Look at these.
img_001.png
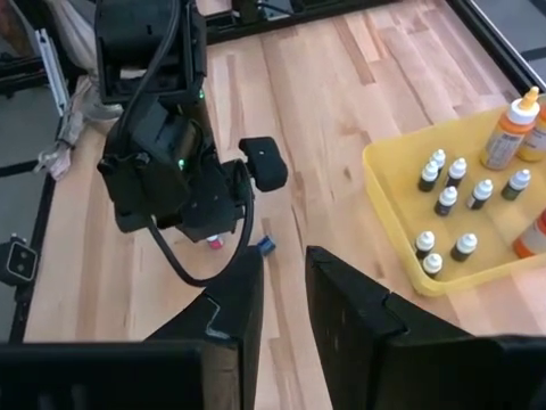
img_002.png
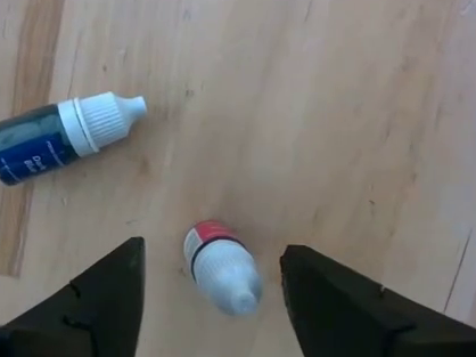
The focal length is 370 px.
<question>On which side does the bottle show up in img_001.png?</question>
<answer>right</answer>
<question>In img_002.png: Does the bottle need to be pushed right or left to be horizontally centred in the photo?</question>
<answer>right</answer>
